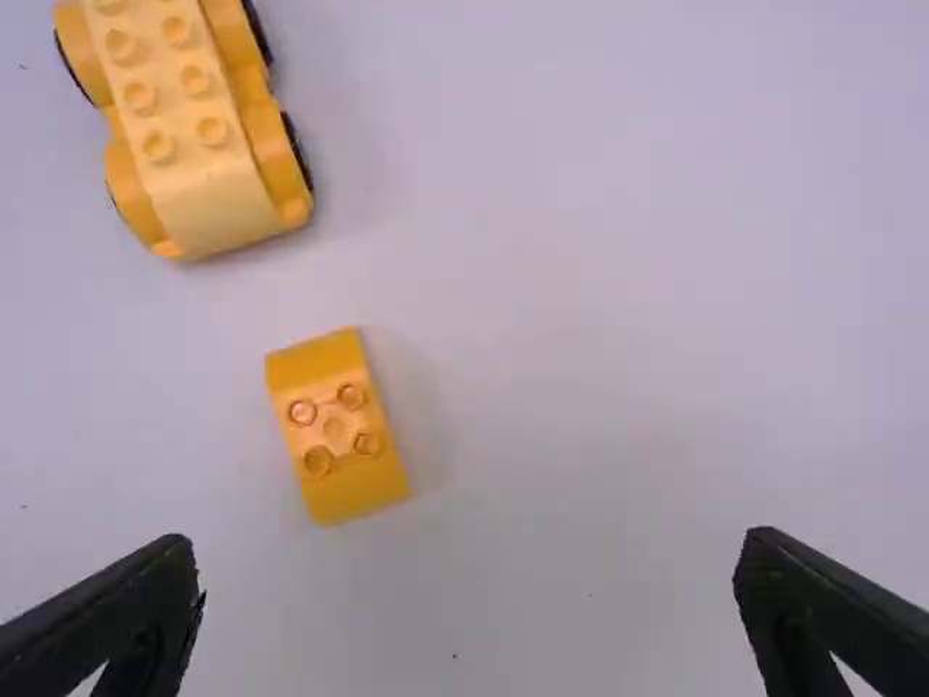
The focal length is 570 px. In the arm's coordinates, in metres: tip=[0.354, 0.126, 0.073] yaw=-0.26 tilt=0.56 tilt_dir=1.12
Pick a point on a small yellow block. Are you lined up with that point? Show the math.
Small yellow block: pixel (321, 385)
Spot straight below the gripper: (436, 483)
Gap right in the image: about -0.037 m
Gap up in the image: about 0.035 m
Image right, in the arm's axes = (cos(yaw), sin(yaw)) = (cos(-0.26), sin(-0.26)) = (0.966, -0.257)
Image up, in the arm's axes = (-sin(yaw), cos(yaw)) = (0.257, 0.966)
Move = gap right * image right + gap up * image up = -0.037 * (0.966, -0.257) + 0.035 * (0.257, 0.966) = (-0.027, 0.043) m
Goal = tip + move = (0.354, 0.126) + (-0.027, 0.043) = (0.327, 0.169) m
Distance to move = sqrt((-0.027)^2 + 0.043^2) = 0.051 m
Lined up (within 0.02 m)? 0.051 >= 0.02, so no
